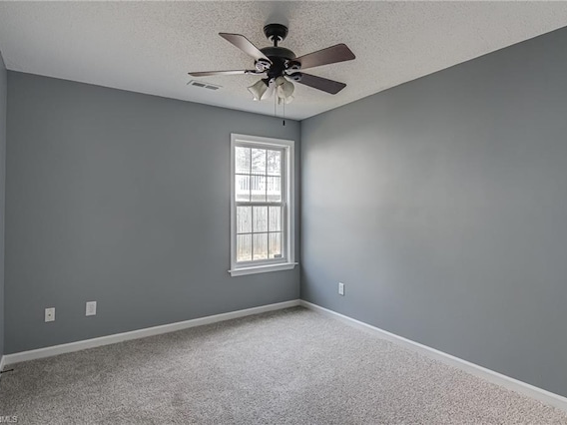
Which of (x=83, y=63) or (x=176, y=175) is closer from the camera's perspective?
(x=83, y=63)

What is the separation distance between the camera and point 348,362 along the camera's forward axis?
3082 millimetres

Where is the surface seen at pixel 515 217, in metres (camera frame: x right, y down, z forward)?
(1.70, 0.04, 2.60)

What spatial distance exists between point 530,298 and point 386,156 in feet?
5.81

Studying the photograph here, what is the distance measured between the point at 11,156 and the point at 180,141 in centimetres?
148

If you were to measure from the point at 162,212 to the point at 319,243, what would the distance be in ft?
6.26

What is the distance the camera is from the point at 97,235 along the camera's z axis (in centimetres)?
354

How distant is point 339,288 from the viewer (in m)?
4.20

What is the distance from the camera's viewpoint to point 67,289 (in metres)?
3.39

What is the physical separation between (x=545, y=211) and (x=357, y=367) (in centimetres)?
185

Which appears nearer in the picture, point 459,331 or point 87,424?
point 87,424

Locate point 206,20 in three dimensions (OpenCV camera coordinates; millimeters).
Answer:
(-489, -1221, 2309)

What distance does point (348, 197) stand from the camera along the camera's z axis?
13.4ft

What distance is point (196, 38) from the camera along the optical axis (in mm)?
2548

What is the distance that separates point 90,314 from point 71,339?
0.26 m

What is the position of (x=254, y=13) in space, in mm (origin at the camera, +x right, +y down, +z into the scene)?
(-178, -1214, 2208)

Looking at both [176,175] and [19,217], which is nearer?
[19,217]

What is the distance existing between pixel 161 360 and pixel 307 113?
10.4 feet

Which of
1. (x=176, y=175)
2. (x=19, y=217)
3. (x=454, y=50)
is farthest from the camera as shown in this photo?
(x=176, y=175)

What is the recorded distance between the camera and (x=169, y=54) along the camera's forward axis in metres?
2.81

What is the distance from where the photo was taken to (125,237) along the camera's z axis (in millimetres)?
3676

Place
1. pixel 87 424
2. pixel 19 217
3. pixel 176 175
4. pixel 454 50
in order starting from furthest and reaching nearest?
1. pixel 176 175
2. pixel 19 217
3. pixel 454 50
4. pixel 87 424

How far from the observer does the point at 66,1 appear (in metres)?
2.12
